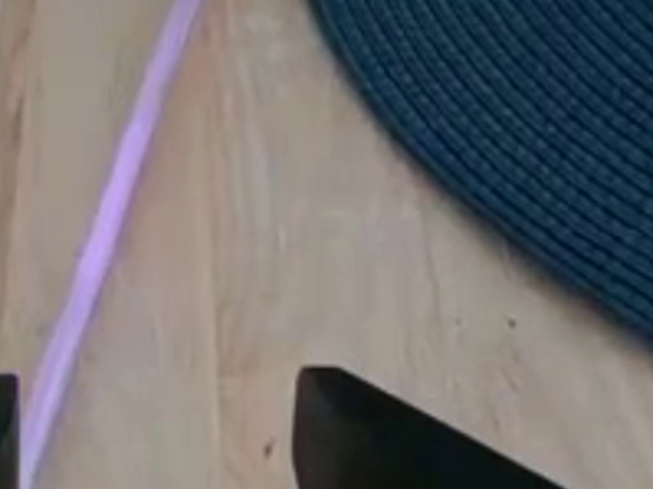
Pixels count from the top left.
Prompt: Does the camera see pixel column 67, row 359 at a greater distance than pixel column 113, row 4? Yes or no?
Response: No

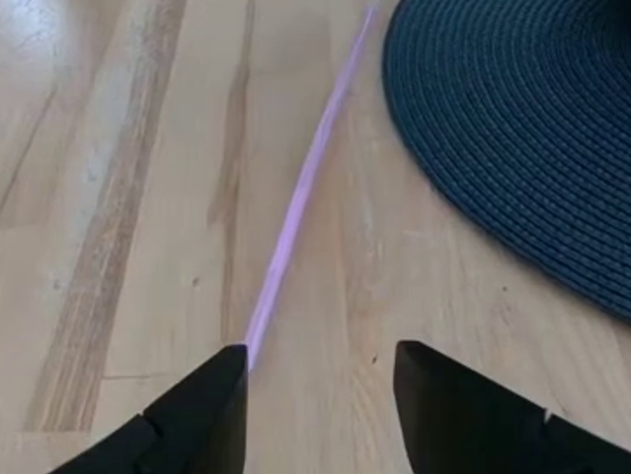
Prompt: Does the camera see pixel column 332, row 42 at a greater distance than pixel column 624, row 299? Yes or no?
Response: Yes

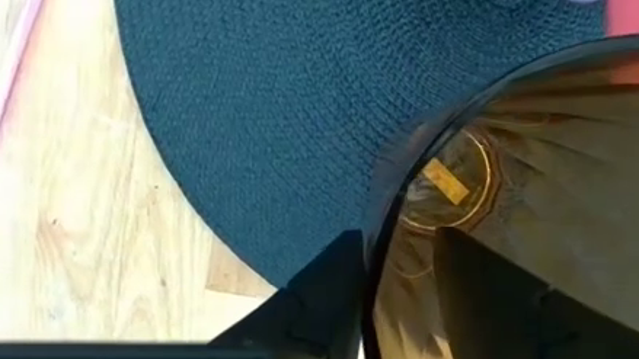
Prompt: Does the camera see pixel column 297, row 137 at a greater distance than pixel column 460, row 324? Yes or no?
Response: Yes

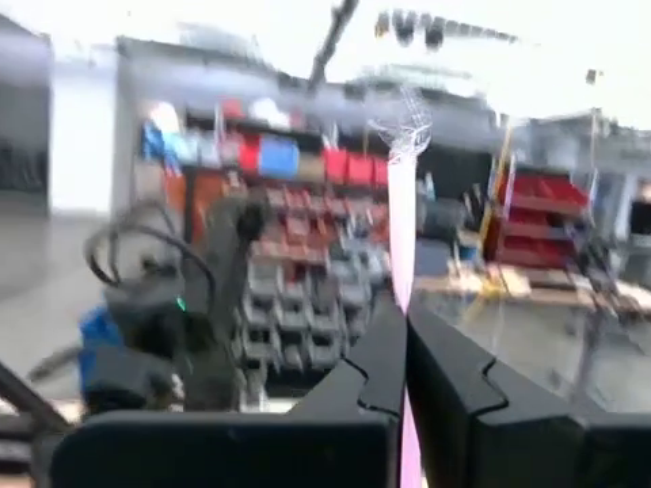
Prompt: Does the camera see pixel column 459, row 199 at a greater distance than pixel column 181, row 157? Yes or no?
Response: Yes

